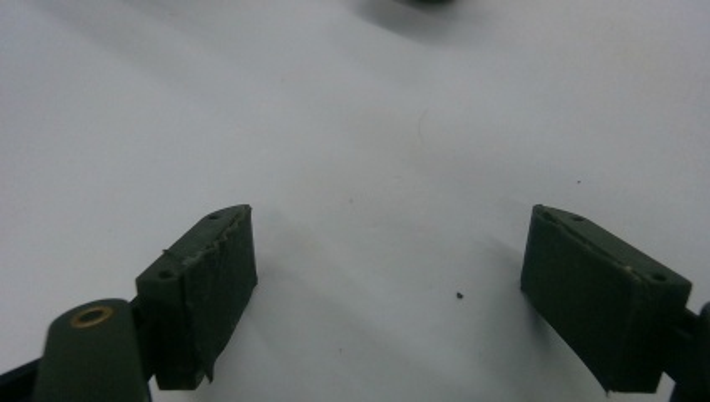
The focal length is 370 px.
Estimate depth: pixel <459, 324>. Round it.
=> About 10 centimeters
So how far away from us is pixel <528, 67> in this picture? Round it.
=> About 15 centimeters
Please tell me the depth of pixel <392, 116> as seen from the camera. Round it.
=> About 13 centimeters
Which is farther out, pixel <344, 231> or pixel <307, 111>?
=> Pixel <307, 111>
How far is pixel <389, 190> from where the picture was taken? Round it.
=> About 12 centimeters
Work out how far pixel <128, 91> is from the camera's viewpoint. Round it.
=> About 14 centimeters
